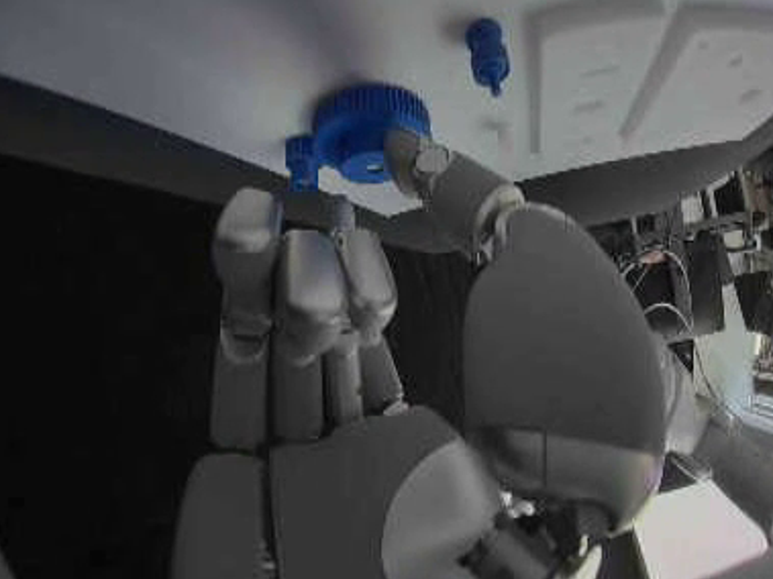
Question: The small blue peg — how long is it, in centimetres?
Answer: 2.4

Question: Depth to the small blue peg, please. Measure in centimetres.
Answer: 8.3

